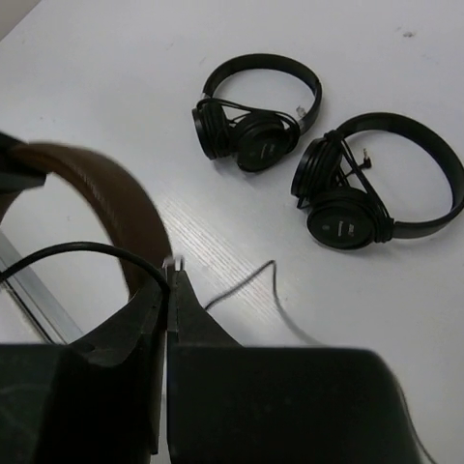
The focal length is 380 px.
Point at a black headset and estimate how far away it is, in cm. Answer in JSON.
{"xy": [348, 217], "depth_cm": 36.8}
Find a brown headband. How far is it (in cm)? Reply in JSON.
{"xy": [123, 207], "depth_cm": 15.6}
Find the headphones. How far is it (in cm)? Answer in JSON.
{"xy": [260, 135], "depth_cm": 41.2}
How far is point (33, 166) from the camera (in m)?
0.184
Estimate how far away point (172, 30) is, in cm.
58.0
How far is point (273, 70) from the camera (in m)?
0.508
